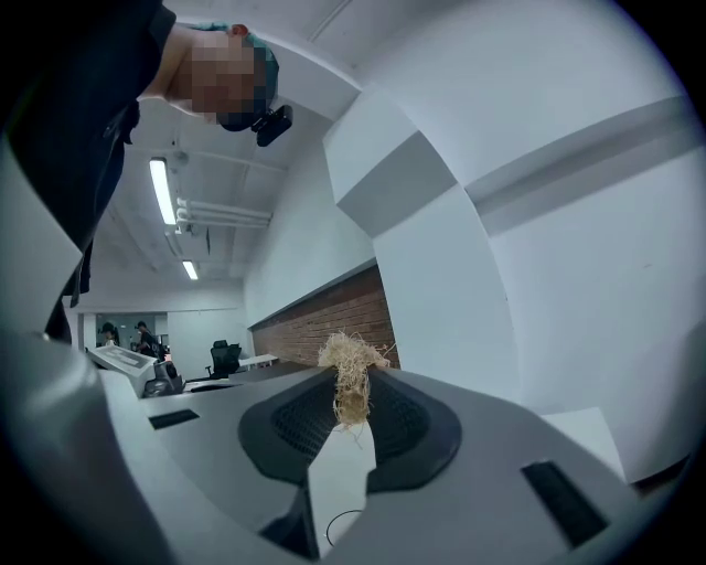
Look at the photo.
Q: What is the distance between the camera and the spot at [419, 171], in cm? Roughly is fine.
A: 44
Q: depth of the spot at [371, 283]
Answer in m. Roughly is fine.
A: 0.95
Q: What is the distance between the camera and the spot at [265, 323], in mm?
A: 2987
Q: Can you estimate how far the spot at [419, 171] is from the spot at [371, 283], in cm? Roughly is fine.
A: 62
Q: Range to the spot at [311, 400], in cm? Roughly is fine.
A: 7
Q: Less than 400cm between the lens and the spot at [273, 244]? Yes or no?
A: Yes
